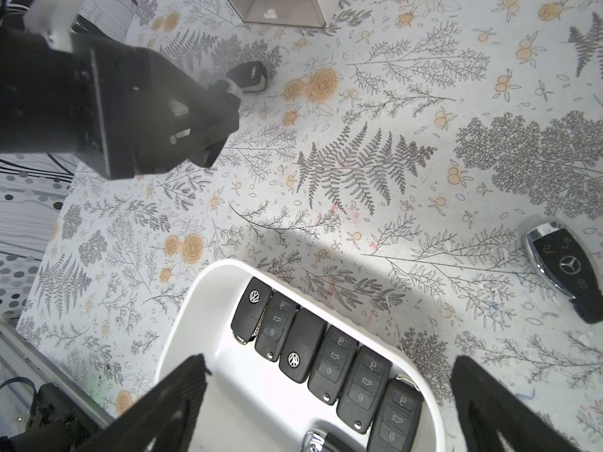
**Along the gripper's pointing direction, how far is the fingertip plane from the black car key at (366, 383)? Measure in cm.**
8.0cm

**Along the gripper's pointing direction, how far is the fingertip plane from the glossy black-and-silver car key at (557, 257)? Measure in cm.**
10.5cm

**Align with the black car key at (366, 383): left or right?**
right

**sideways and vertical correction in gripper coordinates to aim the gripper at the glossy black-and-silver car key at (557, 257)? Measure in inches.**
right by 7.0in, down by 0.8in

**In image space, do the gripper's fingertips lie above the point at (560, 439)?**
yes

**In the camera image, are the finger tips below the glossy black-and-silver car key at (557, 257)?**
yes

